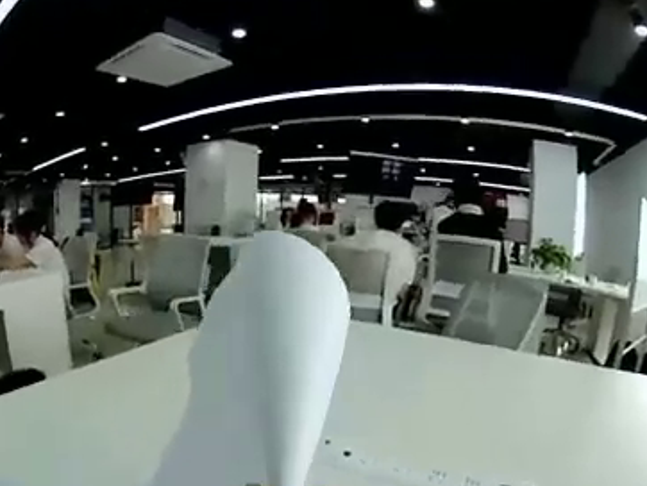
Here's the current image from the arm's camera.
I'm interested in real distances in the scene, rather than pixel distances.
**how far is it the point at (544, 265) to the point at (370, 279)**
Just about 198.1 centimeters.

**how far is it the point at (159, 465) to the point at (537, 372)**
Just about 74.7 centimeters.

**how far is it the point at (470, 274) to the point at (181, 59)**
Just about 293.0 centimeters.

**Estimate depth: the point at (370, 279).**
Roughly 220.0 centimeters.

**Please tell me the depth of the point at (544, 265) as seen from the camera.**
The depth is 307.7 centimeters.

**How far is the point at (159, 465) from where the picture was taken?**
The depth is 34.0 centimeters.

